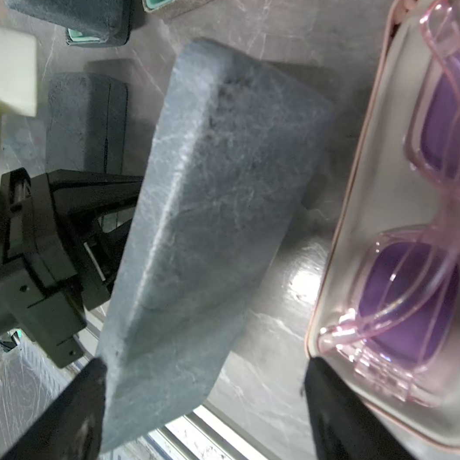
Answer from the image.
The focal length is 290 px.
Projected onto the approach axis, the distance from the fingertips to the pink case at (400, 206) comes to 2.0in.
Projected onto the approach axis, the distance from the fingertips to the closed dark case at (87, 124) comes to 5.9in.
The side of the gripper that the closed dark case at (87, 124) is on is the left.
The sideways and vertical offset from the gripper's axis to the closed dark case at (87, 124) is 3.0in left and 1.8in up.
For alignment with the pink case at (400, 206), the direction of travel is right.
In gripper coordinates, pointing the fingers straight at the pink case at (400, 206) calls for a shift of 3.5in right and 1.3in up.
